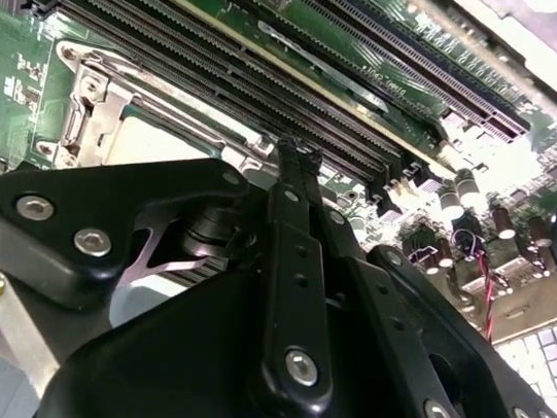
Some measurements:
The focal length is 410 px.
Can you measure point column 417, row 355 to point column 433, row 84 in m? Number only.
0.09

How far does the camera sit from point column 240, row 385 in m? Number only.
0.06

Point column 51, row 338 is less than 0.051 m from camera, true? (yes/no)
No.

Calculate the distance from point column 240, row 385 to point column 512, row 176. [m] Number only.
0.15

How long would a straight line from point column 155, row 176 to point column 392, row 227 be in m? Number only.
0.13

